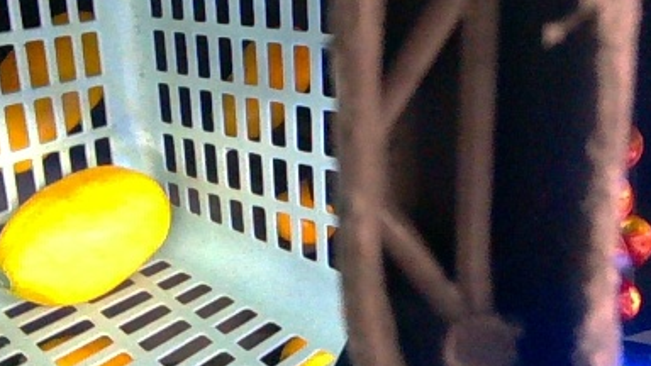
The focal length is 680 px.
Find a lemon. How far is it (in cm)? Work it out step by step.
Pixel: (83, 232)
Opposite edges: (44, 186), (118, 285)
Span in the image = sqrt((118 - 44)^2 + (285 - 186)^2) = 124 px
Actual span ≈ 5.7 cm
Depth = focal length * actual span / span in the image = 680 * 5.7 / 124 = 31.3 cm
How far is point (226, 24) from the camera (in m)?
0.307
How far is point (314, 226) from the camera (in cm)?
30.8
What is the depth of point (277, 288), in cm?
31.8
